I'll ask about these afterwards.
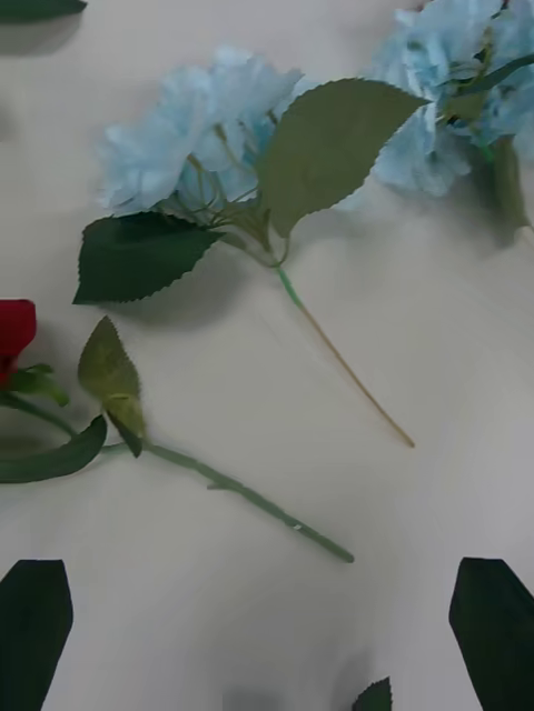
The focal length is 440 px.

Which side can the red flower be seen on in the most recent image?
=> left
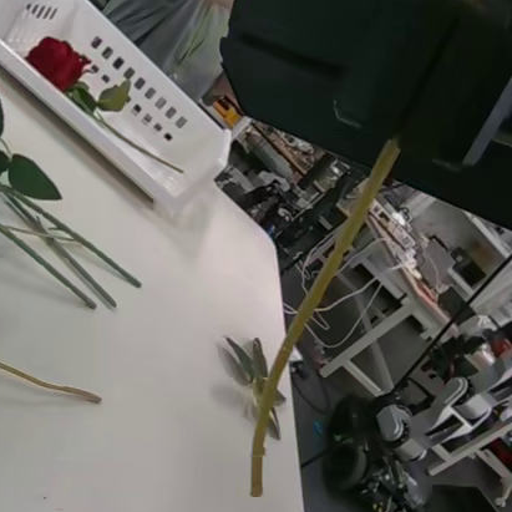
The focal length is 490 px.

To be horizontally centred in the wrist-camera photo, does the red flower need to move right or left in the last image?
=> right
